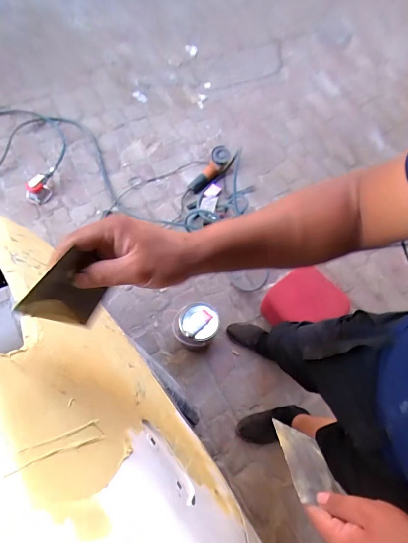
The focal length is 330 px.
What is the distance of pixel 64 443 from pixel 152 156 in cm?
165.9

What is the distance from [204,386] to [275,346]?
0.544m

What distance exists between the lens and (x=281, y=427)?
1.667 ft

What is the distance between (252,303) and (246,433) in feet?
1.659

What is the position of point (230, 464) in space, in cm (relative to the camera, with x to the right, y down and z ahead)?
(9.9, 71.0, 120.6)

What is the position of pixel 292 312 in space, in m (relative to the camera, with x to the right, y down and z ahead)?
(0.334, 0.154, 1.234)

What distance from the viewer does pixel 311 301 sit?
1.228 metres

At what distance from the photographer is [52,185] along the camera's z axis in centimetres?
164.1

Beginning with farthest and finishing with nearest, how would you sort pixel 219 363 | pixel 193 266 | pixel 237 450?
pixel 219 363 > pixel 237 450 > pixel 193 266

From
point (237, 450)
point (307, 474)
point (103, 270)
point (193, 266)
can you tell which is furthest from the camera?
point (237, 450)

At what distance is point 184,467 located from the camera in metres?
0.474

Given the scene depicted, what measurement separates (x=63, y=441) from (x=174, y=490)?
0.176 metres

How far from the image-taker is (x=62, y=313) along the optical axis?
337mm

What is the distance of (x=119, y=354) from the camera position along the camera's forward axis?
0.555 metres

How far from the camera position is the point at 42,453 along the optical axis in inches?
11.45

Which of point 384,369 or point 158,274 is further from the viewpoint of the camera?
point 384,369

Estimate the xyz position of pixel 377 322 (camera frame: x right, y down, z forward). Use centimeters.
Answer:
(31.9, 9.3, 60.2)

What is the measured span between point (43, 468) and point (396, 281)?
1.588 m

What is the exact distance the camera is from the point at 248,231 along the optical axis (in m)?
0.383

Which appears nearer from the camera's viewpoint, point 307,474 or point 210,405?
point 307,474

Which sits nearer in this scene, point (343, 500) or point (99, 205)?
point (343, 500)

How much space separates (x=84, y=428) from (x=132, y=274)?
173 mm

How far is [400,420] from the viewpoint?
39.1cm
